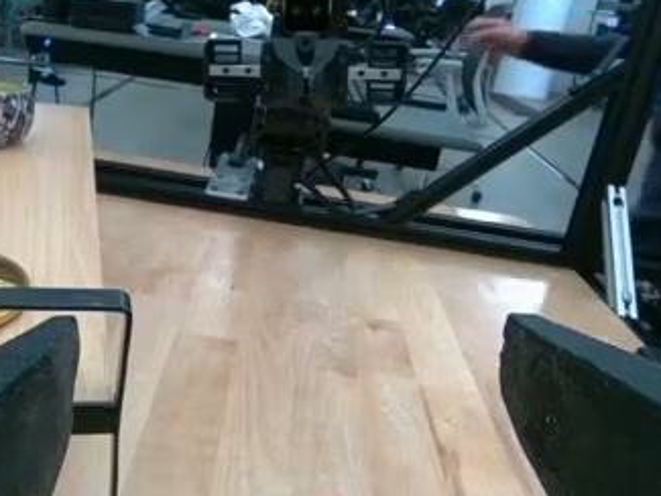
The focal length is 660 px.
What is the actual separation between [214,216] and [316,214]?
0.391 feet

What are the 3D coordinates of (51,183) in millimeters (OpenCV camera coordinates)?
(-155, -35, 347)

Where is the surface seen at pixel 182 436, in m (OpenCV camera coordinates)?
(-0.092, 0.115, 0.399)

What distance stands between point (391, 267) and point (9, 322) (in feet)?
1.751

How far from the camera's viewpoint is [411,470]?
0.421m

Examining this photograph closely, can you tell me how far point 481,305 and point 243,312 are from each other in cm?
24.1

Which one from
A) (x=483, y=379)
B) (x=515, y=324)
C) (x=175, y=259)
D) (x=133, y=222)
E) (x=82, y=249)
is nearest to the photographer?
(x=515, y=324)

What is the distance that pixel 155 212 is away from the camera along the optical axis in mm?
732

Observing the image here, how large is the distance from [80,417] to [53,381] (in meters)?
0.103

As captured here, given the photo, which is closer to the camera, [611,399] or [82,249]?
[611,399]

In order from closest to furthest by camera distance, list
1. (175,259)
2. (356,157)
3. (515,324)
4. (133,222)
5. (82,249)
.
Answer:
(515,324), (82,249), (175,259), (133,222), (356,157)

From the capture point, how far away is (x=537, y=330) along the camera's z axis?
0.331 feet

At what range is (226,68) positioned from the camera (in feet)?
1.929

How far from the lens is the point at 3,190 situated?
32.3 cm

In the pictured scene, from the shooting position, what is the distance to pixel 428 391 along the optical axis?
1.667 feet

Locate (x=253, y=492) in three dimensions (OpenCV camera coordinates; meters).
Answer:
(-0.044, 0.137, 0.371)

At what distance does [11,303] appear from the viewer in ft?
0.526

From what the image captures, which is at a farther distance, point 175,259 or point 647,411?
point 175,259

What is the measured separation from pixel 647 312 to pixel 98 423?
0.796 metres

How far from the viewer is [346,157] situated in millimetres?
1094

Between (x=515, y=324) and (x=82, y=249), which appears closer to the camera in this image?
(x=515, y=324)

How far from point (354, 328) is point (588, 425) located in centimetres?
48.7

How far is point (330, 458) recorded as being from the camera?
1.360 feet
